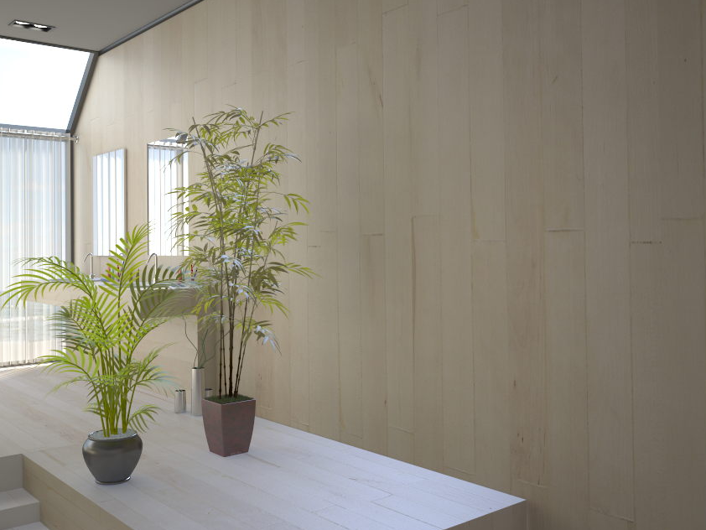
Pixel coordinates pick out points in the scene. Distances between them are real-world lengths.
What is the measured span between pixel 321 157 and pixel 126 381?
1561 millimetres

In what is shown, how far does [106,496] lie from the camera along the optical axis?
311 centimetres

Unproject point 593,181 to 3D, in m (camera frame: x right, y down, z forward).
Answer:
(0.90, -0.31, 2.79)

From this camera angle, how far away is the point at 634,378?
2700mm

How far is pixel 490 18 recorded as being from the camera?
313cm

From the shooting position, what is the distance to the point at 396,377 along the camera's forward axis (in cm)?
362

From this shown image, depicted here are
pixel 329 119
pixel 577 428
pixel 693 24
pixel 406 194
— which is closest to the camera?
pixel 693 24

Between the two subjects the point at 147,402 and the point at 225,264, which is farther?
the point at 147,402

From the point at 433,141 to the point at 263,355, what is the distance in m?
1.80

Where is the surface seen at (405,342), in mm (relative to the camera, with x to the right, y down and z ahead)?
(249, 369, 3570)

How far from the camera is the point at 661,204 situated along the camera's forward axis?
2.60 metres

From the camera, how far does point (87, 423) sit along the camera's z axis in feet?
14.4

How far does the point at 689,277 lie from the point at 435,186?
121cm

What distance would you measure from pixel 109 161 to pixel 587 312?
4547 mm

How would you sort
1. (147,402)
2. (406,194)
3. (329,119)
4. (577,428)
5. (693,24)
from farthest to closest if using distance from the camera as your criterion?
(147,402), (329,119), (406,194), (577,428), (693,24)

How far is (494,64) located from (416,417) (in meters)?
1.64

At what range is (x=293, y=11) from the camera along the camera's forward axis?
13.7ft

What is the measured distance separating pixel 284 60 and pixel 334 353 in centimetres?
171

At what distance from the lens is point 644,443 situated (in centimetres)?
268

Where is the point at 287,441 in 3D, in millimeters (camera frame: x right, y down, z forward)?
(-350, 935, 3970)

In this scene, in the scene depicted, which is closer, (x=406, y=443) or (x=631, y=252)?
(x=631, y=252)

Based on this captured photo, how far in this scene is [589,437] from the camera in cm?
284
